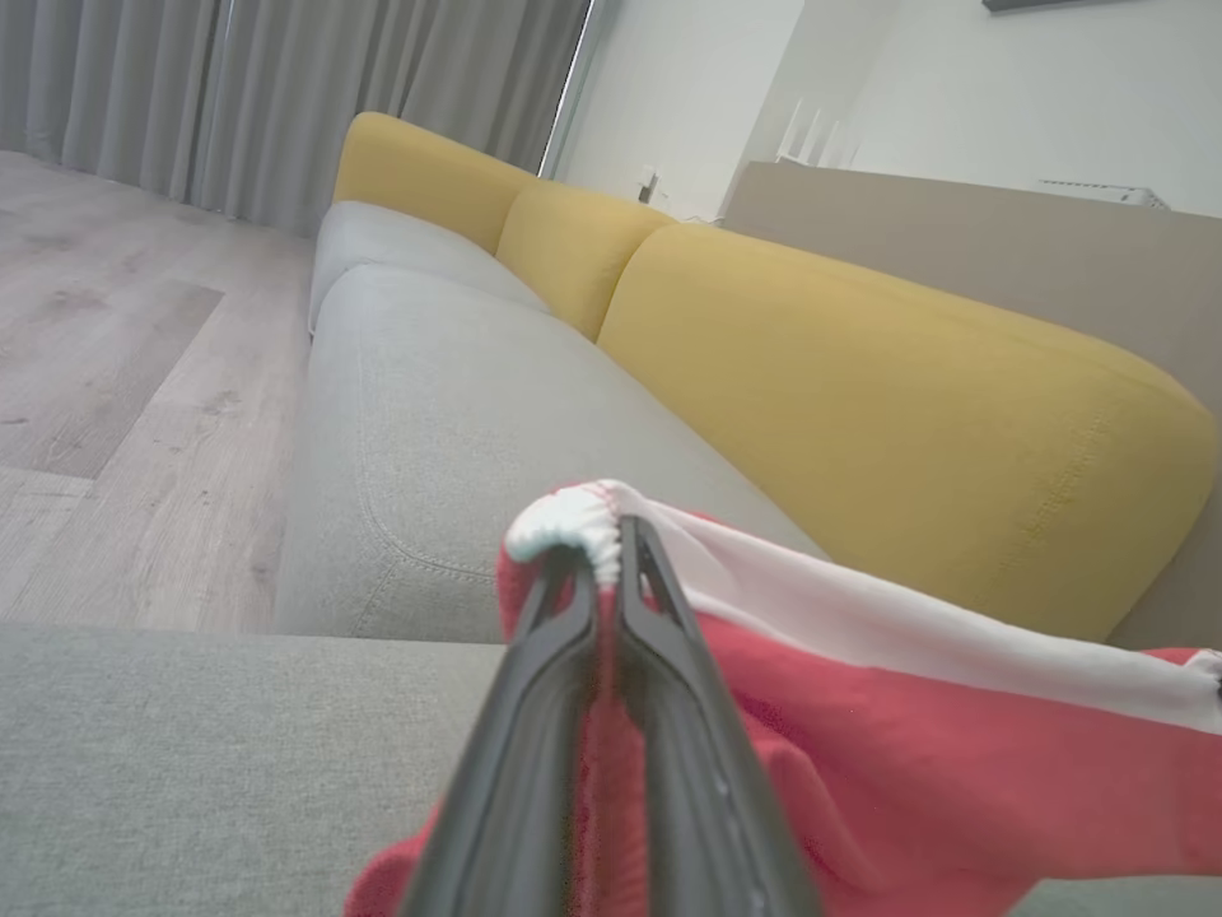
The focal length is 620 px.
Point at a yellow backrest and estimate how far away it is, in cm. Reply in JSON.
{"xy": [983, 454], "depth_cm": 64.7}
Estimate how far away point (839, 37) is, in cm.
160.6
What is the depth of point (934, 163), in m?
1.464
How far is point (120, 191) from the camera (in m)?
2.570
